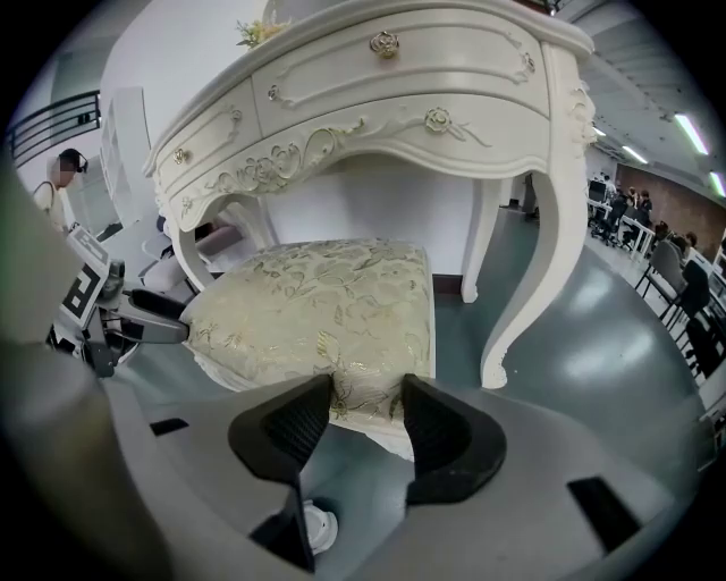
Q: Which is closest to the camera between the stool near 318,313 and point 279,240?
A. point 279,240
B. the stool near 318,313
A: B.
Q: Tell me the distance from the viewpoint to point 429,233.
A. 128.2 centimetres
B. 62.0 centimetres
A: B.
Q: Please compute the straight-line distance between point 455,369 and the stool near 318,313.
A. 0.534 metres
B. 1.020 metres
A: A.
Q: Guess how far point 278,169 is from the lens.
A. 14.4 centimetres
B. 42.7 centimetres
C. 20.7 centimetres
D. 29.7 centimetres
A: C.
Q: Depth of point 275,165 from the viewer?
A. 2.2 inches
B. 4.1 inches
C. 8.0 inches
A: C.
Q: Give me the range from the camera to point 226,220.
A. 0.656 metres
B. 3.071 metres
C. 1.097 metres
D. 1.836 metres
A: A.
